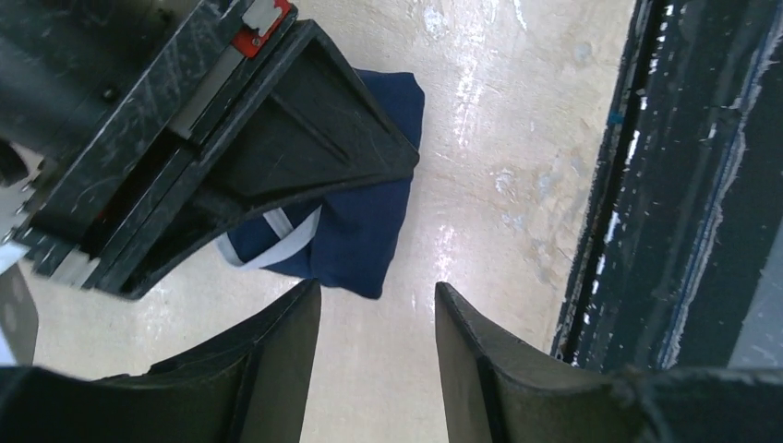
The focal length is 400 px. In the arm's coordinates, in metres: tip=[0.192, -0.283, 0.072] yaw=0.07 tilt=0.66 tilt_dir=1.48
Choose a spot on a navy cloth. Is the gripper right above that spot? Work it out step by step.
Navy cloth: pixel (346, 257)
Spot straight below the gripper: (371, 264)
Error right in the image ≈ -0.011 m
Error up in the image ≈ 0.004 m
Image right, in the arm's axes = (cos(yaw), sin(yaw)) = (cos(0.07), sin(0.07)) = (0.998, 0.070)
Image up, in the arm's axes = (-sin(yaw), cos(yaw)) = (-0.070, 0.998)
Move = error right × image right + error up × image up = -0.011 × (0.998, 0.070) + 0.004 × (-0.070, 0.998) = (-0.011, 0.003) m
New position = tip + move = (0.192, -0.283) + (-0.011, 0.003) = (0.181, -0.280) m
Distance to move = √((-0.011)² + 0.003²) = 0.011 m
Lined up (within 0.02 m)? 0.011 < 0.02, so yes
